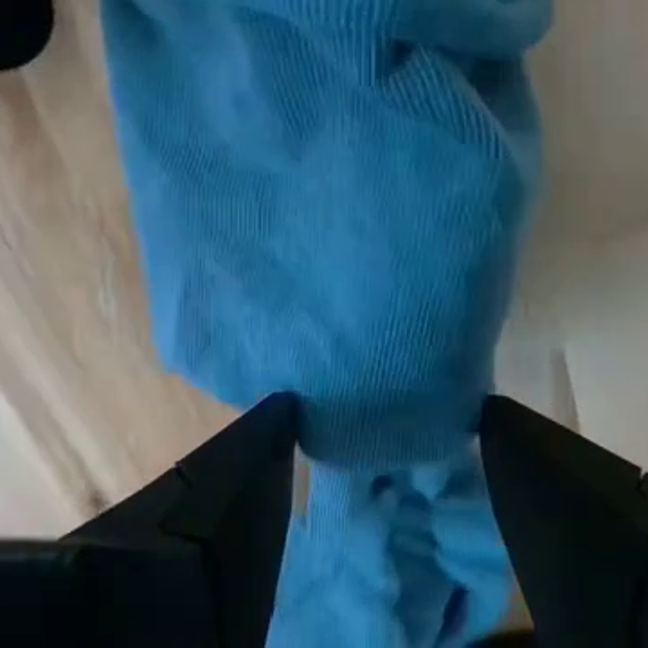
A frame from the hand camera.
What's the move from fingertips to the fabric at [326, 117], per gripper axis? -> 1.1 centimeters to the left, 5.5 centimeters up and 0.8 centimeters back
